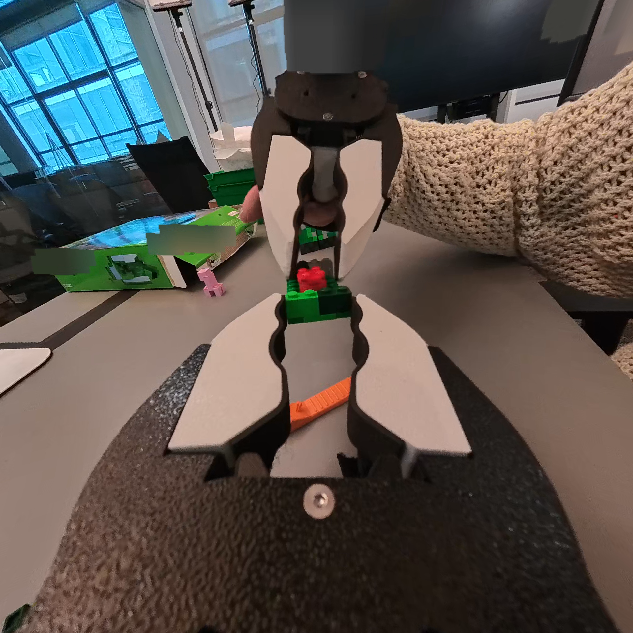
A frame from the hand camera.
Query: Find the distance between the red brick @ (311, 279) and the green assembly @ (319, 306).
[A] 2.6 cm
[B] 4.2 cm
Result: A
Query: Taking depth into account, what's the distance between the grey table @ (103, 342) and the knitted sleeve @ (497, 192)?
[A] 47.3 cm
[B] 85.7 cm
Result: A
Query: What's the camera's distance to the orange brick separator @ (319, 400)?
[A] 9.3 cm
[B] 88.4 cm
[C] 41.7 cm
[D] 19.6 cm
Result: D
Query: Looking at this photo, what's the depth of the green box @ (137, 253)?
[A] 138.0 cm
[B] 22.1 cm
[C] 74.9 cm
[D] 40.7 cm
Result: D
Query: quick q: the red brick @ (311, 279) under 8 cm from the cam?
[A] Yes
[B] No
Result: B
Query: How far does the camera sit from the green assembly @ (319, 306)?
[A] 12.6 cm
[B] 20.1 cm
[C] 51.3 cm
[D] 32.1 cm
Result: A
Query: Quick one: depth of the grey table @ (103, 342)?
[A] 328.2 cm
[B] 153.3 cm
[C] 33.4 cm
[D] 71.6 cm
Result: C
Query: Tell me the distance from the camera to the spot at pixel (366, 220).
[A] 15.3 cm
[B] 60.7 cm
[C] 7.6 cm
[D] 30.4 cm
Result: A
